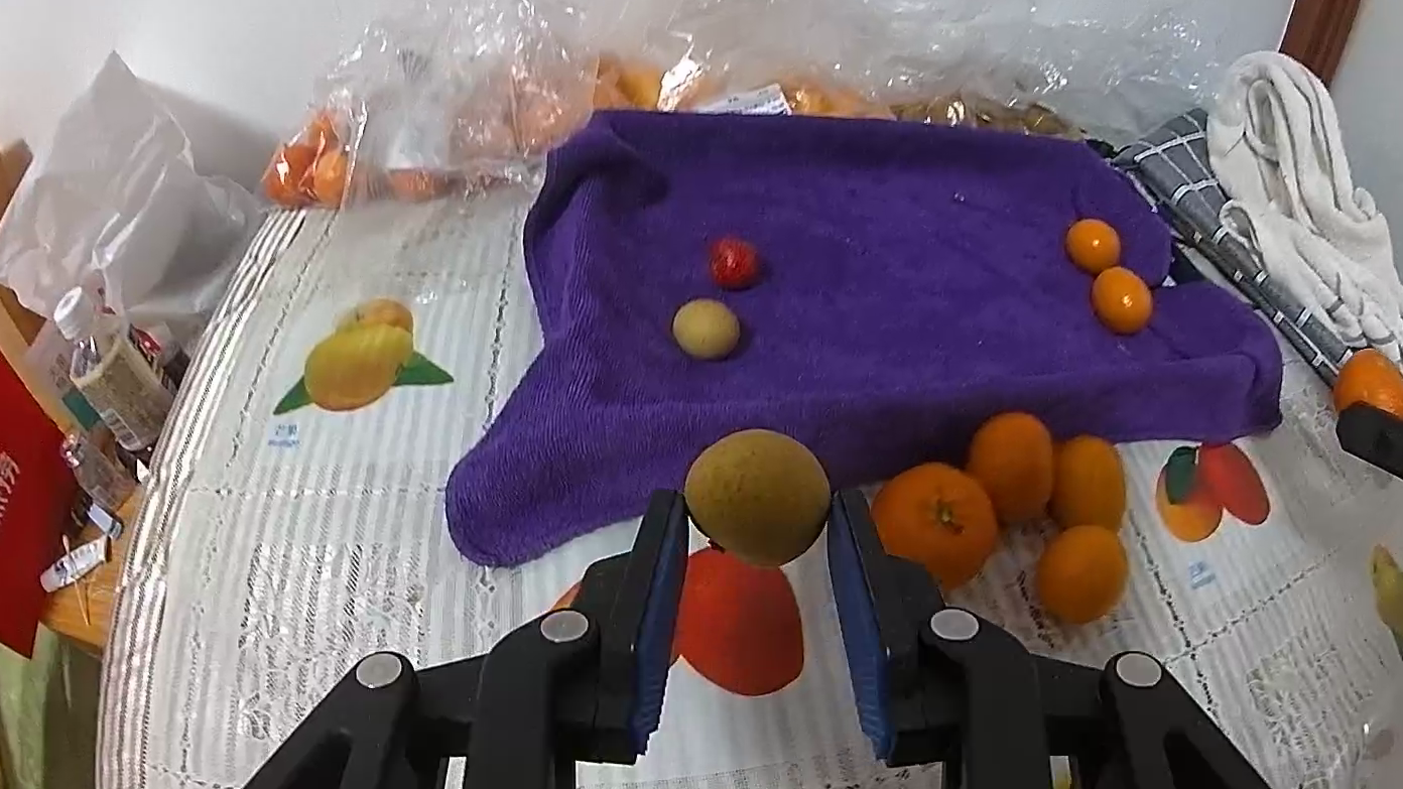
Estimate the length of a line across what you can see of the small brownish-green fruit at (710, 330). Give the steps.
Real size ≈ 2.7 cm
Endpoints: (671, 330), (741, 330)
Apparent size = 741 - 671 = 70 px
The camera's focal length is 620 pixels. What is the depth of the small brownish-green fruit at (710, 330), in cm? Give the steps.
Distance from the camera = focal length * real size / apparent size = 620 * 2.7 / 70 = 23.9 cm
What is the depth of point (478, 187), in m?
0.313
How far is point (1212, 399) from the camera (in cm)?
23.6
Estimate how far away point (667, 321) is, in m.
0.255
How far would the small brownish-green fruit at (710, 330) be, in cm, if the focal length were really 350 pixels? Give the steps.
Distance from the camera = focal length * real size / apparent size = 350 * 2.7 / 70 = 13.5 cm
